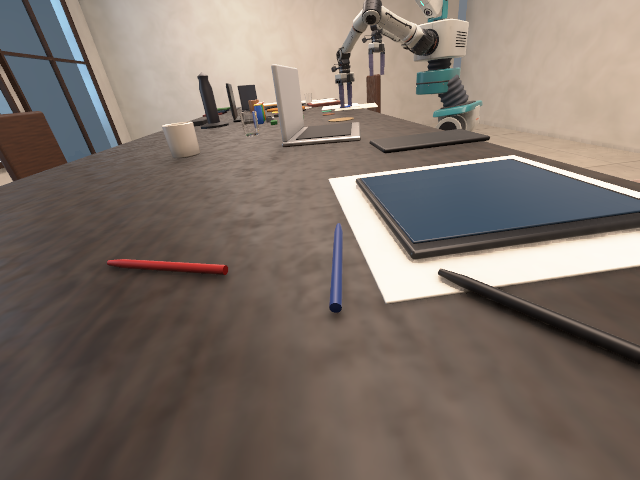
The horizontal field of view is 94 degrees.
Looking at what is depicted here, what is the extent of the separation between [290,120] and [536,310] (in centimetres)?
89.1

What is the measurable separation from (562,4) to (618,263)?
16.485ft

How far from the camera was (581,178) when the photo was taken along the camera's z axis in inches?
16.72

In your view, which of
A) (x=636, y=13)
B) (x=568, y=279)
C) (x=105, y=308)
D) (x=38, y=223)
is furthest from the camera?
(x=636, y=13)

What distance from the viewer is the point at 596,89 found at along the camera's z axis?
3.244m

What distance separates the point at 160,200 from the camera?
0.547m

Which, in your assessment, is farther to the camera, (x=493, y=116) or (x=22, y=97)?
(x=493, y=116)

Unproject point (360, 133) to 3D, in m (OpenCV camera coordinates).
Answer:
(0.126, -0.332, 0.923)

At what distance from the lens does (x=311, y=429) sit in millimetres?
156

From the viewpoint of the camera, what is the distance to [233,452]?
15.0 cm

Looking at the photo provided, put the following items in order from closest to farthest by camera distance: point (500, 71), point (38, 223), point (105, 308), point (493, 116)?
point (105, 308), point (38, 223), point (500, 71), point (493, 116)

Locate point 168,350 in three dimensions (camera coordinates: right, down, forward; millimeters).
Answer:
(-110, 81, 216)

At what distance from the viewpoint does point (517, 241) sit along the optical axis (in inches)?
11.08

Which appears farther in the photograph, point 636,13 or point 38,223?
point 636,13

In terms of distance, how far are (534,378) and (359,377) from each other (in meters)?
0.099

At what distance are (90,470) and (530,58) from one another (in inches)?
219.09

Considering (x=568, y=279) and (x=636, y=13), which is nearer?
(x=568, y=279)

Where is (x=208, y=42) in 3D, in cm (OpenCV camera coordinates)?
(-186.1, -329.7, 494.0)

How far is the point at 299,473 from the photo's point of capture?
0.456ft

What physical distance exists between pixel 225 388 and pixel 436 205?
0.298 m

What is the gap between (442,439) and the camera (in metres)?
0.146

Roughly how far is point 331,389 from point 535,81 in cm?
532.4

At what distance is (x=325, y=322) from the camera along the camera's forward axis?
0.225 m
